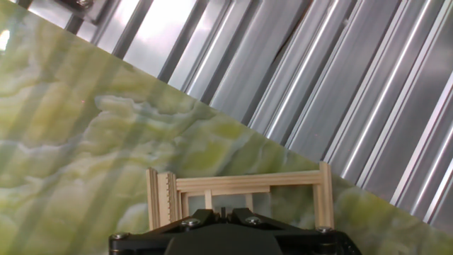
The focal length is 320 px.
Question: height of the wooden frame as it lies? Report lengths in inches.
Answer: Its top is 1.1 in up.

